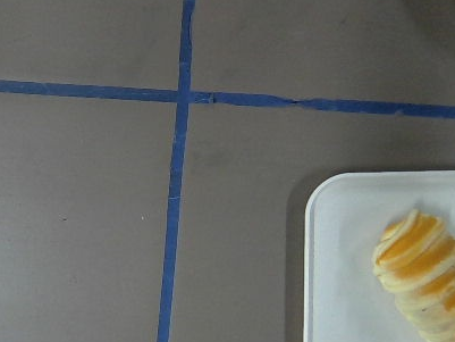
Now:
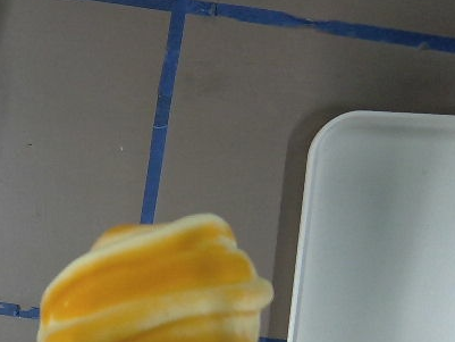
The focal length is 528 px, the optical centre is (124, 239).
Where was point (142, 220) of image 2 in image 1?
[164, 278]
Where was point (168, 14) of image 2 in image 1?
[174, 104]
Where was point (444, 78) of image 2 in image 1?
[420, 139]
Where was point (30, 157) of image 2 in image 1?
[65, 230]
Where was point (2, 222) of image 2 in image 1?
[44, 286]
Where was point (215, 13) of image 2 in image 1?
[213, 100]
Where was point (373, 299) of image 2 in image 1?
[379, 337]
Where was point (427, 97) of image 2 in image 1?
[406, 156]
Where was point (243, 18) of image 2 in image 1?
[238, 103]
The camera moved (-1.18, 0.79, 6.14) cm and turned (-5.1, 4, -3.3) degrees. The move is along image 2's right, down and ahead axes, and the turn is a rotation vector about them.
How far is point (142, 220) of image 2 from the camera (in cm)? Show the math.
Same point in image 1: (164, 278)
Lens distortion: small
Without the rotation = (164, 278) rotated by (5.1, -4, 3.3) degrees = (126, 232)
Parallax in x = 126 − 142 = -16 px
Pixels from centre = 126 − 124 = 2 px
Depth = (focal length × move right − pixels from centre × move ahead) / parallax = (528 × (-1.18) − 2 × 6.14) / (-16) = (-623.04 − 12.28) / (-16) = -635.32 / (-16) = 39.7 cm
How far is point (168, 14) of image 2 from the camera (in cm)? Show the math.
Same point in image 1: (174, 104)
Lens distortion: small
Without the rotation = (174, 104) rotated by (5.1, -4, 3.3) degrees = (147, 56)
Parallax in y = 56 − 14 = 42 px
Pixels from centre = 56 − 239 = -183 px
Depth = (focal length × move down − pixels from centre × move ahead) / parallax = (528 × 0.79 − (-183) × 6.14) / 42 = (417.12 − (-1123.62)) / 42 = 1540.74 / 42 = 36.7 cm
